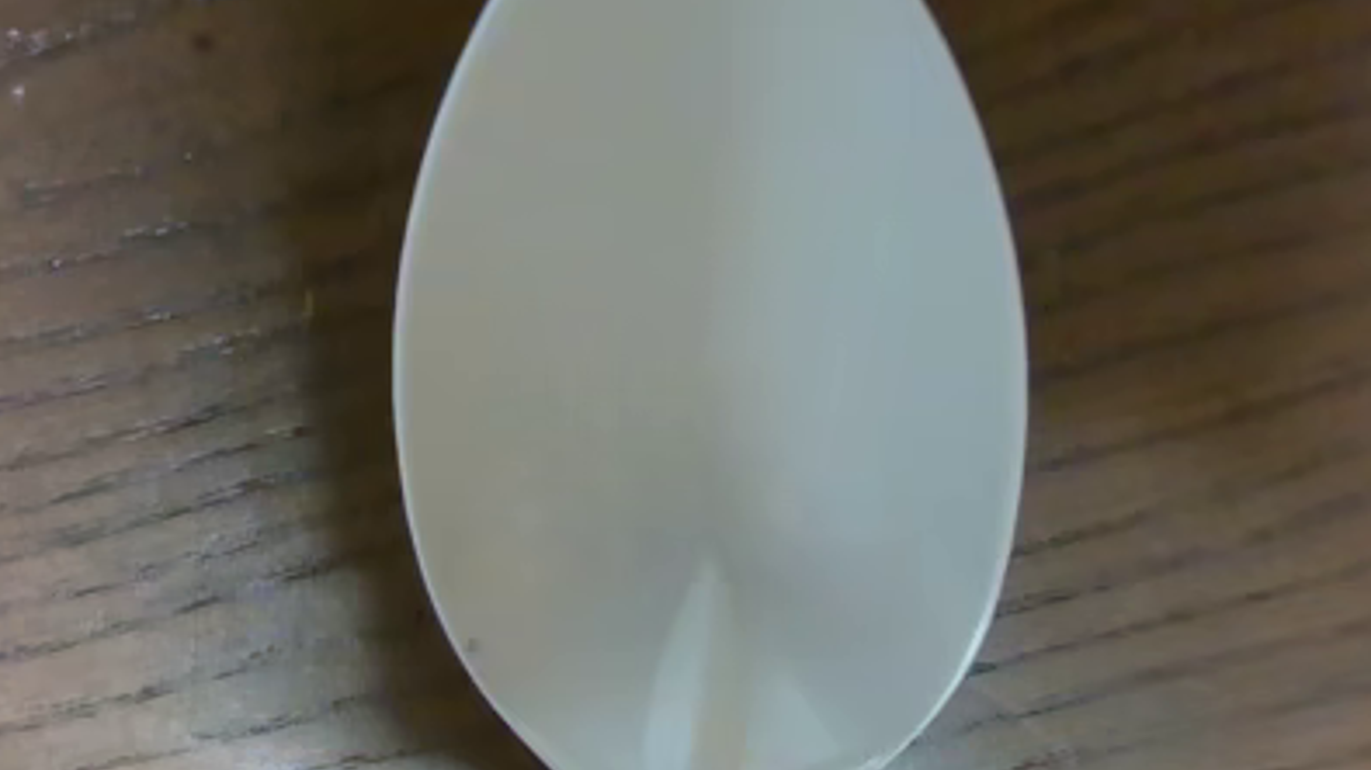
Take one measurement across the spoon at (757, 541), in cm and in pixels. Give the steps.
Real size ~ 4.1 cm
Opposite edges: (414, 541), (1008, 541)
Size in the image = 1008 - 414 = 594 px
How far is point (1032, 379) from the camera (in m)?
0.08
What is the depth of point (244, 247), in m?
0.07
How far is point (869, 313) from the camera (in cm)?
6.9
